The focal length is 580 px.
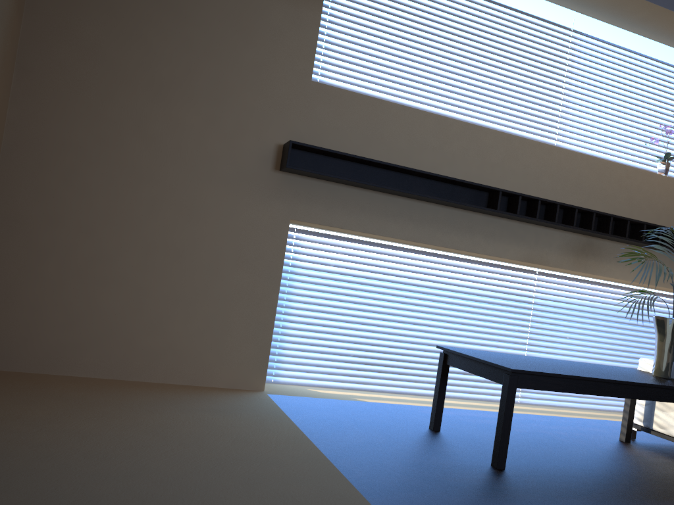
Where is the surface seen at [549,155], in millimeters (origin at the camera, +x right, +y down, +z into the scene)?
(2011, -1065, 5527)

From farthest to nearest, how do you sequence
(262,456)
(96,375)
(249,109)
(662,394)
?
(249,109), (96,375), (662,394), (262,456)

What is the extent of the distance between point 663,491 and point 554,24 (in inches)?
178

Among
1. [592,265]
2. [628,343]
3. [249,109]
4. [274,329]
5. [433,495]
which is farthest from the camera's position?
[628,343]

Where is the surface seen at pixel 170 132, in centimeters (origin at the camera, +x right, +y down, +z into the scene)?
(-125, -101, 437)

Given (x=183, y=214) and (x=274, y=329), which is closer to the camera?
(x=183, y=214)

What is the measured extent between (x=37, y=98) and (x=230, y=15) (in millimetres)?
1540

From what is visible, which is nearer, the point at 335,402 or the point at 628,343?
the point at 335,402

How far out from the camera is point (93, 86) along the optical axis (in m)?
4.18

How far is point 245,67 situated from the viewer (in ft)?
14.9

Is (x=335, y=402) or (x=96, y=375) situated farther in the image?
(x=335, y=402)

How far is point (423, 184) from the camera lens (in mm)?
5058

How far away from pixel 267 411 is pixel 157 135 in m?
2.18

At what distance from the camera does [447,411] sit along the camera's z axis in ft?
16.2

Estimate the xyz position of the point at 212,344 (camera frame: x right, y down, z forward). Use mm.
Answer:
(-962, 598, 4524)

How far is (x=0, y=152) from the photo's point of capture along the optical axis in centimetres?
400

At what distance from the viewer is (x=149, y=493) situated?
236 cm

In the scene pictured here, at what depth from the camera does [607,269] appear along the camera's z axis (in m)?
5.80

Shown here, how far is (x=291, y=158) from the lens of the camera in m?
4.66

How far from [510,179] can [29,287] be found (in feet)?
13.4

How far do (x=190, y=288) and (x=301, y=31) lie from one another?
224 cm

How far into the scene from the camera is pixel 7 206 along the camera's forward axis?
13.2ft

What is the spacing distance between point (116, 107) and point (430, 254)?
2.99 metres
